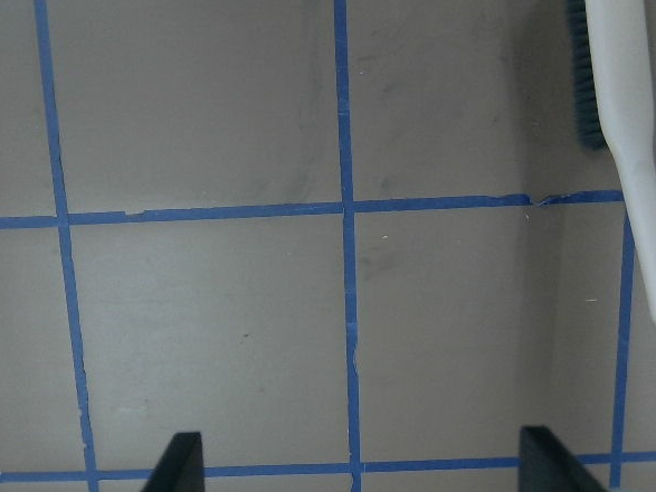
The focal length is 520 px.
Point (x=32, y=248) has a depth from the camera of 17.6 inches.
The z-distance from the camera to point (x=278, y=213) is 17.4 inches.
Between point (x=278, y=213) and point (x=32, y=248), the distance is 8.6 inches.
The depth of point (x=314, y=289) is 17.8 inches.
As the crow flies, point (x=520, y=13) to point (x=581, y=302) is 9.7 inches.
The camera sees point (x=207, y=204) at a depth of 17.3 inches.
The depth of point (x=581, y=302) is 17.8 inches.
